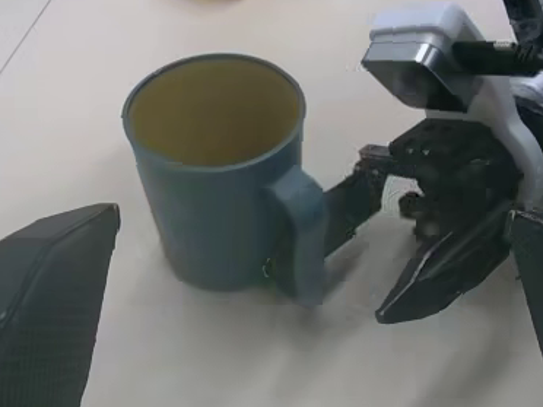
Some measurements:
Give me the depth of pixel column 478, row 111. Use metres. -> 0.244 metres from the camera.
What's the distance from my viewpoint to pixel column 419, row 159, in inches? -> It's 10.7 inches away.
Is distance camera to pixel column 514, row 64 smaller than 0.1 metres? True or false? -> false
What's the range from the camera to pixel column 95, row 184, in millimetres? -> It's about 362 millimetres away.
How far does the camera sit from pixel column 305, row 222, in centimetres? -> The camera is 25.3 centimetres from pixel column 305, row 222.
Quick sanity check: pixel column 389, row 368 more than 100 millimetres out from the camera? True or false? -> true
